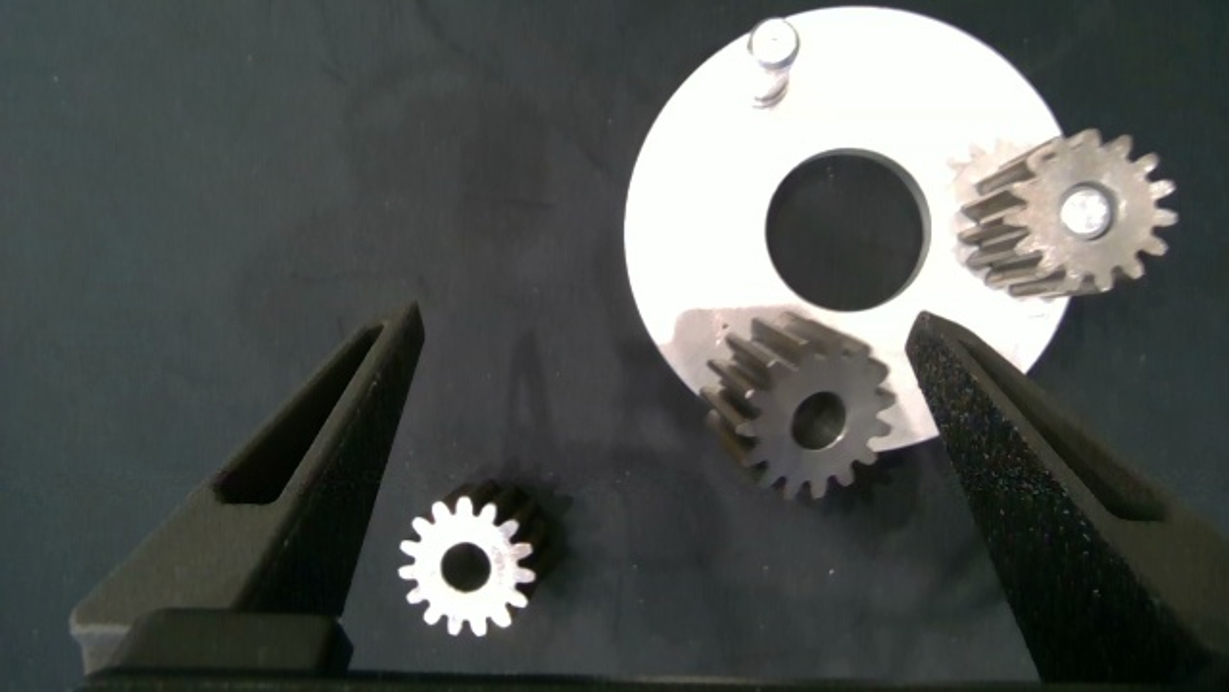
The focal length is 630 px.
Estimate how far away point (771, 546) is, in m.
0.20
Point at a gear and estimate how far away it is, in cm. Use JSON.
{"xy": [799, 400], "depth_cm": 14.9}
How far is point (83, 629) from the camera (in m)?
0.06
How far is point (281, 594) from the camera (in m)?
0.07
